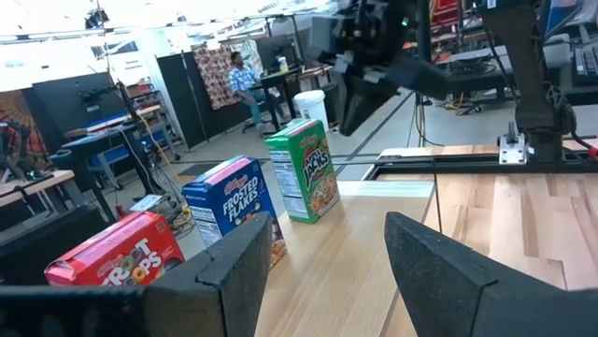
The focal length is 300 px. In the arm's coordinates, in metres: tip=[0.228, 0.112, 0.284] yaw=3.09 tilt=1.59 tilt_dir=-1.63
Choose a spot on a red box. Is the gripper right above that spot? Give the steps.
Red box: pixel (132, 252)
Spot straight below the gripper: below the image
Offset right in the image ~ -0.148 m
Offset up in the image ~ 0.091 m
Image right, in the arm's axes = (cos(yaw), sin(yaw)) = (cos(3.09), sin(3.09)) = (-0.999, 0.052)
Image up, in the arm's axes = (-sin(yaw), cos(yaw)) = (-0.052, -0.999)
Move = offset right * image right + offset up * image up = -0.148 * (-0.999, 0.052) + 0.091 * (-0.052, -0.999) = (0.143, -0.099) m
Goal = tip + move = (0.228, 0.112) + (0.143, -0.099) = (0.371, 0.013) m
Distance to move = sqrt(0.143**2 + (-0.099)**2) = 0.174 m
Lined up (within 0.02 m)? 0.174 >= 0.02, so no
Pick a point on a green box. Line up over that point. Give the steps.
Green box: pixel (297, 145)
Spot straight below the gripper: below the image
Offset right in the image ~ -0.024 m
Offset up in the image ~ 0.267 m
Image right, in the arm's axes = (cos(yaw), sin(yaw)) = (cos(3.09), sin(3.09)) = (-0.999, 0.052)
Image up, in the arm's axes = (-sin(yaw), cos(yaw)) = (-0.052, -0.999)
Move = offset right * image right + offset up * image up = -0.024 * (-0.999, 0.052) + 0.267 * (-0.052, -0.999) = (0.010, -0.268) m
Goal = tip + move = (0.228, 0.112) + (0.010, -0.268) = (0.238, -0.156) m
Distance to move = sqrt(0.010**2 + (-0.268)**2) = 0.268 m
Lined up already (within 0.02 m)? 0.268 >= 0.02, so no
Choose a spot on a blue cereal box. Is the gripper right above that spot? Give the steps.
Blue cereal box: pixel (227, 196)
Spot straight below the gripper: below the image
Offset right in the image ~ -0.093 m
Offset up in the image ~ 0.167 m
Image right, in the arm's axes = (cos(yaw), sin(yaw)) = (cos(3.09), sin(3.09)) = (-0.999, 0.052)
Image up, in the arm's axes = (-sin(yaw), cos(yaw)) = (-0.052, -0.999)
Move = offset right * image right + offset up * image up = -0.093 * (-0.999, 0.052) + 0.167 * (-0.052, -0.999) = (0.084, -0.172) m
Goal = tip + move = (0.228, 0.112) + (0.084, -0.172) = (0.312, -0.060) m
Distance to move = sqrt(0.084**2 + (-0.172)**2) = 0.191 m
Lined up (within 0.02 m)? 0.191 >= 0.02, so no
